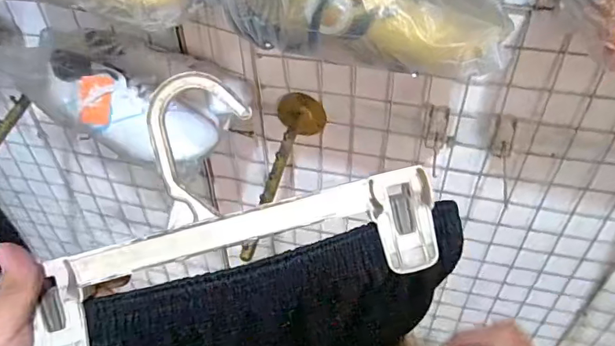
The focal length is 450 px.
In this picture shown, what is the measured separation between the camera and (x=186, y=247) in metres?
0.261

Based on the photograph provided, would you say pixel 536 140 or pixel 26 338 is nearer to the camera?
pixel 26 338

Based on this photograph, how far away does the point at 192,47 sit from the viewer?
64.2 cm

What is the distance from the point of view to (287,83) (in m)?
0.651

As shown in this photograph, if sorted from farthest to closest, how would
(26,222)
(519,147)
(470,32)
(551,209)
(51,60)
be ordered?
(26,222)
(551,209)
(519,147)
(51,60)
(470,32)

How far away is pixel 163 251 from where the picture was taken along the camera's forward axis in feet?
0.860

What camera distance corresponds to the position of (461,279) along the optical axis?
84.5 cm

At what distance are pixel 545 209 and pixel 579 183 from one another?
0.069 metres

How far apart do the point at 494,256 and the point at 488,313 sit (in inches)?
6.32

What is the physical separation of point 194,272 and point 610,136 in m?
0.545

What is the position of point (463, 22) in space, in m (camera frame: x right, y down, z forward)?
(0.124, -0.119, 0.346)

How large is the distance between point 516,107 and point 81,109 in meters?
0.549

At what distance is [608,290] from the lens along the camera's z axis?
763 mm

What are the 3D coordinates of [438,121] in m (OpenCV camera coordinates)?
(0.187, -0.073, 0.626)

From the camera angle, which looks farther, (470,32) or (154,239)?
(470,32)

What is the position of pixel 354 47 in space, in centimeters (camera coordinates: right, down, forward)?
(4.1, -10.9, 38.1)

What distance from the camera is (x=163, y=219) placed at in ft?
3.142

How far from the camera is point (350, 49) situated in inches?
15.15

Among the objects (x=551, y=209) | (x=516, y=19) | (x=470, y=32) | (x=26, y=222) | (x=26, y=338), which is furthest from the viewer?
(x=26, y=222)

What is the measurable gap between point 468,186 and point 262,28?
44.8 centimetres

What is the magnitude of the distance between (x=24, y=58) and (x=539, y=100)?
0.649m

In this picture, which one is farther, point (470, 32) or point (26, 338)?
point (470, 32)

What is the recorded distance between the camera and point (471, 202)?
0.720 meters
